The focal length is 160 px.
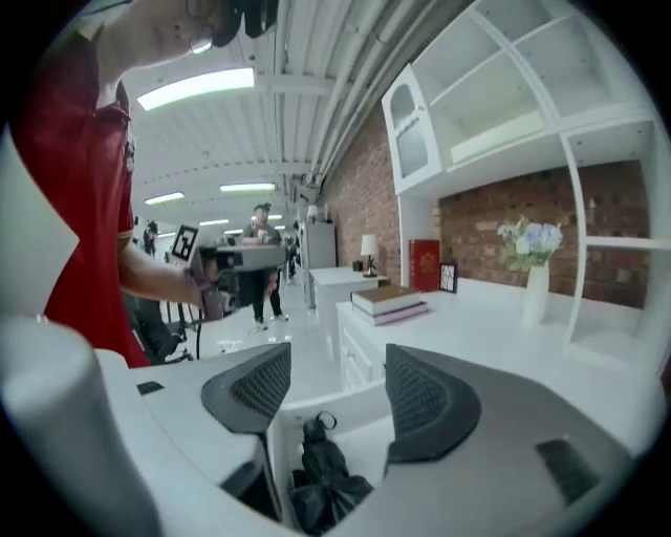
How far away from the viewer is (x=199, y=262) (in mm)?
186

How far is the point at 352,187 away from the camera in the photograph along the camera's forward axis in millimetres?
2068

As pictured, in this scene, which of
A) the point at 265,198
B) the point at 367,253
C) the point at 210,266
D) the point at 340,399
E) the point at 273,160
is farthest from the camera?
the point at 265,198

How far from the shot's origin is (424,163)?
1.812 feet

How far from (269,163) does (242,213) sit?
213.9 cm

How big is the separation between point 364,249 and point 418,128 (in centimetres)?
101.9

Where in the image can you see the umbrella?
[321,478]

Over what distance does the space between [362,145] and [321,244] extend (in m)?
1.734

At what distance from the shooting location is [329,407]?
252mm

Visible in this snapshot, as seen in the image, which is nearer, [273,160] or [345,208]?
[345,208]

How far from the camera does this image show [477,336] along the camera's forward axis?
334mm

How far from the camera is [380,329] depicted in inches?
17.64

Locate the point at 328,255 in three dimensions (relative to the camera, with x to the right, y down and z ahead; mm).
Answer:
(-148, -193, 2911)

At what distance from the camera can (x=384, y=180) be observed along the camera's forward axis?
136.4cm

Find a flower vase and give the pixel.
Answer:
(537, 262)

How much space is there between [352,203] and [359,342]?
199.9 centimetres

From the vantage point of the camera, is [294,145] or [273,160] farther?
[273,160]

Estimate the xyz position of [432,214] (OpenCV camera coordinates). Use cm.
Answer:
(60.8, -32.6, 89.2)

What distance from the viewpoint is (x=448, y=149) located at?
0.465 meters
